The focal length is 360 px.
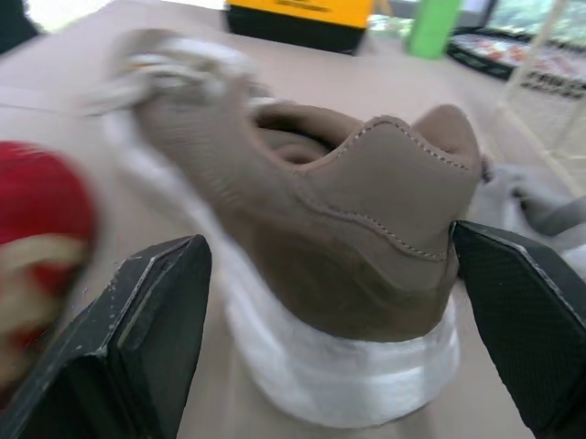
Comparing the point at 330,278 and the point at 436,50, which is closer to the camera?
the point at 330,278

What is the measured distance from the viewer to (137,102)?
15.1 cm

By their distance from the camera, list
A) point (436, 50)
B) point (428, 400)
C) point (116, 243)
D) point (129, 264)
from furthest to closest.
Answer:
1. point (436, 50)
2. point (116, 243)
3. point (428, 400)
4. point (129, 264)

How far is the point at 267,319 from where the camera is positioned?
0.113 meters

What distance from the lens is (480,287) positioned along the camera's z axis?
0.085 m

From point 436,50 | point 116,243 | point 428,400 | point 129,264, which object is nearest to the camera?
point 129,264

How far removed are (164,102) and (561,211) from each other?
0.214 meters

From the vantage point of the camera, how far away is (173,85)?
14.5 centimetres

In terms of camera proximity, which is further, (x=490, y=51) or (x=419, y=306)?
(x=490, y=51)

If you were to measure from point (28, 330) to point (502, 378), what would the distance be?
142 mm

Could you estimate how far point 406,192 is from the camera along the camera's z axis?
8.9 cm

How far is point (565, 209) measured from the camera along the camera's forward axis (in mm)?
200

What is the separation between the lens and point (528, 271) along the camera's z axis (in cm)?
6.9

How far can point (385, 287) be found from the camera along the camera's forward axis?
0.088 metres

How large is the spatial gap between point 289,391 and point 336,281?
4.4 centimetres

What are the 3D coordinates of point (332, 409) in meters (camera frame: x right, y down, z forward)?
(0.012, 0.058, 0.109)

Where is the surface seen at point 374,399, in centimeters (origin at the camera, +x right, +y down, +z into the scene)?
(2.4, 5.4, 10.7)

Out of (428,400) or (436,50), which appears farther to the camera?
(436,50)

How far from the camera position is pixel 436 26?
1.551 feet

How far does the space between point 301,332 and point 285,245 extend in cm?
3.0

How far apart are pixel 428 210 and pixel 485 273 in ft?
0.065

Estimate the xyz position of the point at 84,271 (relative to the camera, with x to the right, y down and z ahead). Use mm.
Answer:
(-94, 23, 160)

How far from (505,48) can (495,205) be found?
424mm
